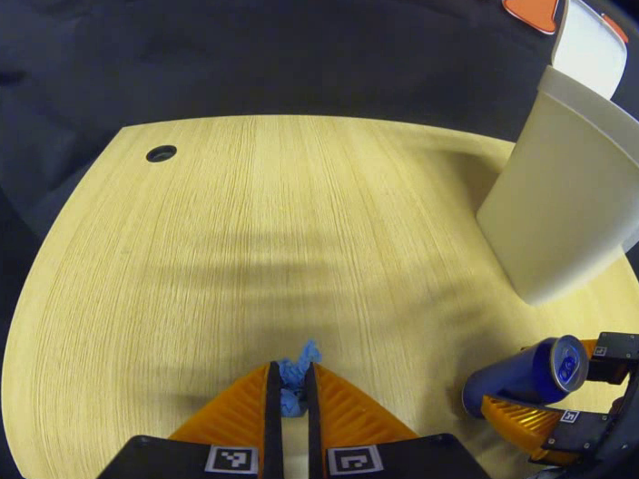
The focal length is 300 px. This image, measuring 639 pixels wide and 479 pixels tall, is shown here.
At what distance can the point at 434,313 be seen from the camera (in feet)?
0.738

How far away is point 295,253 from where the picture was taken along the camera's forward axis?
0.251m

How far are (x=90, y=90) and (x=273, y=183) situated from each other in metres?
0.367

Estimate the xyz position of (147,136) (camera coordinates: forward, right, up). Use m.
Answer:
(0.359, -0.257, 0.181)

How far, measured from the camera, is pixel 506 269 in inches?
10.23

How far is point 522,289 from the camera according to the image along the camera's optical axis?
0.239 metres

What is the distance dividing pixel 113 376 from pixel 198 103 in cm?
42.6

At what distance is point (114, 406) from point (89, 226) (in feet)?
0.704

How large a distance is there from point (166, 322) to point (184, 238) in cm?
9.3

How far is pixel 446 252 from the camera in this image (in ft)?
0.893

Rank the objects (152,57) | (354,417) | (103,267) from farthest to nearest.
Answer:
(152,57)
(103,267)
(354,417)

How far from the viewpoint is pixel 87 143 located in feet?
1.173

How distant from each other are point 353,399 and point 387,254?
179mm

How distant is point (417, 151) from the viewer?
0.399 metres

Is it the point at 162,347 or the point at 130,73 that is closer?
the point at 162,347

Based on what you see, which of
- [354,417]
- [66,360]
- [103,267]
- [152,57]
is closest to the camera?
[354,417]

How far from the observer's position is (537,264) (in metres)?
0.213

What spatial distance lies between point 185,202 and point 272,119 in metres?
0.229

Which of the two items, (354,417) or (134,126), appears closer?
(354,417)

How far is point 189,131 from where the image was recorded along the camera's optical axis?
1.218ft

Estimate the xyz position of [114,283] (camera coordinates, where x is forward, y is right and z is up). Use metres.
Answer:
(0.205, -0.178, -0.043)

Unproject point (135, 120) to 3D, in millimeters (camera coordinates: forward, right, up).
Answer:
(363, -290, 223)
